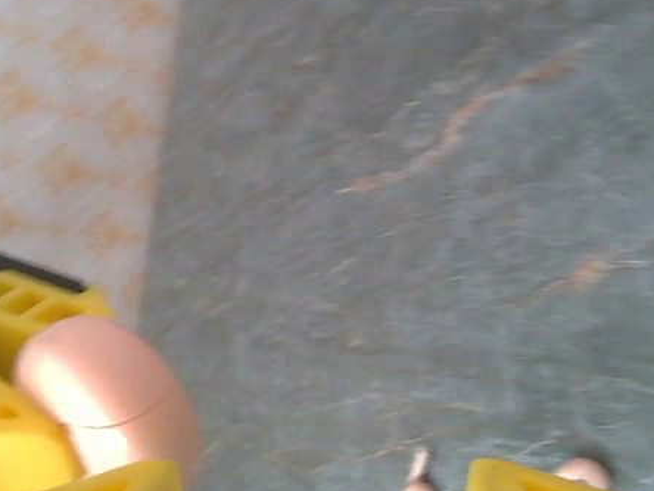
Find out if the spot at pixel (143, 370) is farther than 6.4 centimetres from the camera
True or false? True
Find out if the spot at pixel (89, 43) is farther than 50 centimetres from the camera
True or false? True
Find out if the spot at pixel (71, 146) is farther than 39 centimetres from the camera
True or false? True
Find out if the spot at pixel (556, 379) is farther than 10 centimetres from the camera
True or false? True
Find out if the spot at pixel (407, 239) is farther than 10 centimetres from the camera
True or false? True
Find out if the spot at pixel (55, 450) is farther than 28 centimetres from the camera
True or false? False
